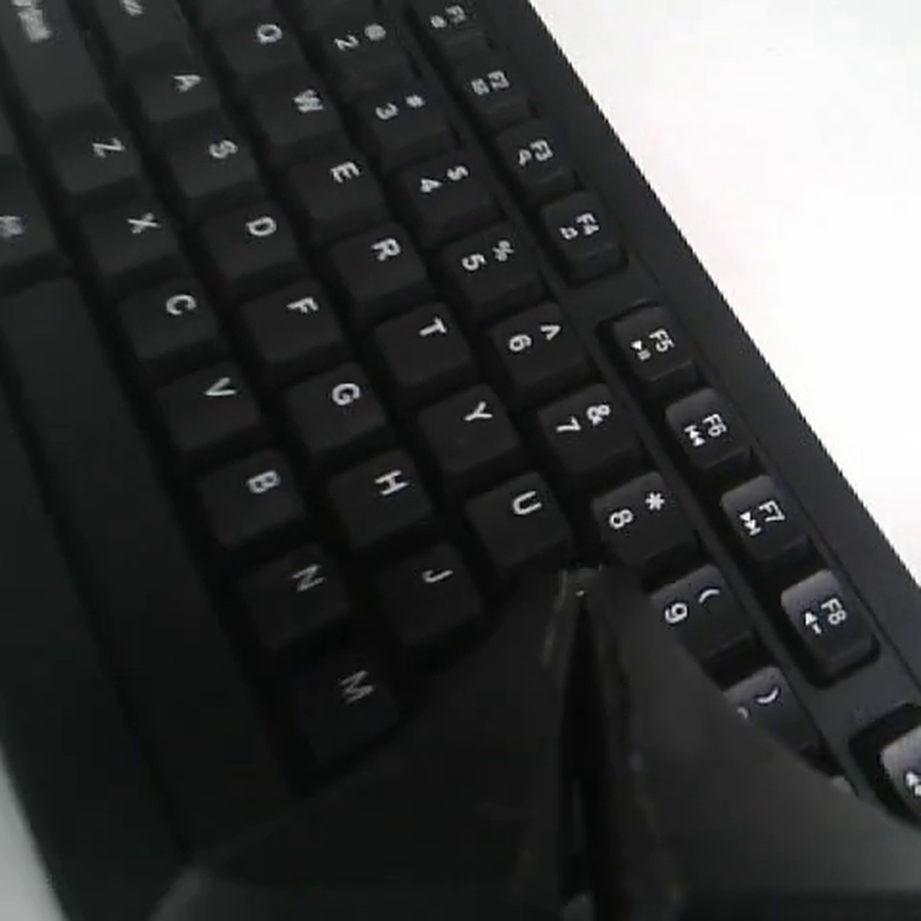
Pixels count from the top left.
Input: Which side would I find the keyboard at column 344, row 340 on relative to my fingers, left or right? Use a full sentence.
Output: With respect to the fingers, the keyboard is located on the left.
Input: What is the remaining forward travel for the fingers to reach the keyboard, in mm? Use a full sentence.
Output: The gripper's remaining advance to be level with the keyboard is 65 mm.
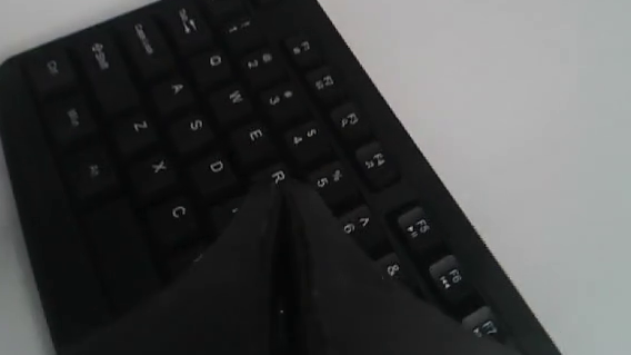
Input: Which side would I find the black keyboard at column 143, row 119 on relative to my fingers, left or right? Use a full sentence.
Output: With respect to the fingers, the black keyboard is located on the left.
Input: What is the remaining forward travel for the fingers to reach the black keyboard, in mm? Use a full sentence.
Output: The gripper's remaining advance to be level with the black keyboard is 95 mm.
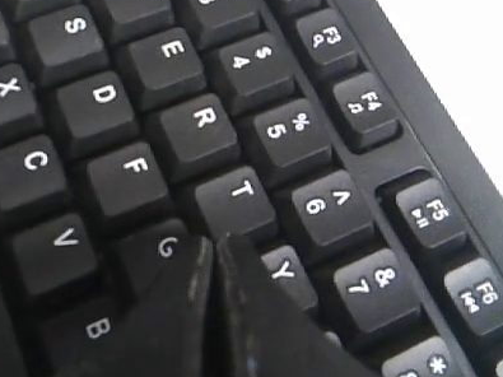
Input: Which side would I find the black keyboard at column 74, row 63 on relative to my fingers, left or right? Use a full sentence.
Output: With respect to the fingers, the black keyboard is located on the left.
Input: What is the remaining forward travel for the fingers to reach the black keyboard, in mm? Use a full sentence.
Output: The gripper's remaining advance to be level with the black keyboard is 40 mm.
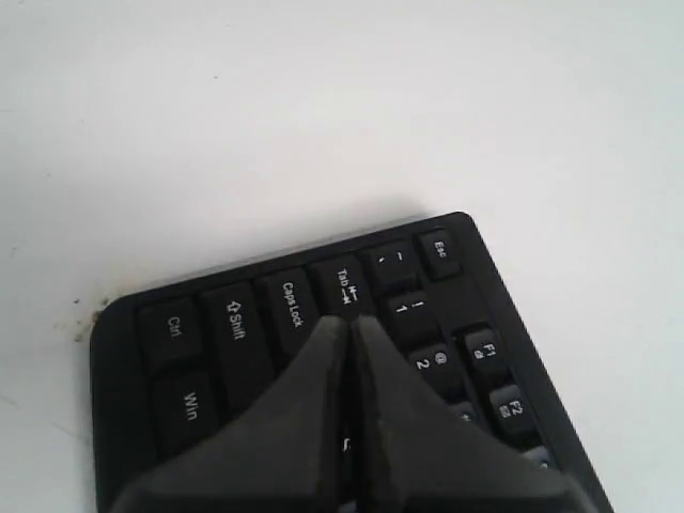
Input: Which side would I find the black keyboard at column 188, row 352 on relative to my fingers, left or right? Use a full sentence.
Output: With respect to the fingers, the black keyboard is located on the left.
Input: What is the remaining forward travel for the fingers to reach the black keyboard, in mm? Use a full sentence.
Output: The gripper's remaining advance to be level with the black keyboard is 40 mm.
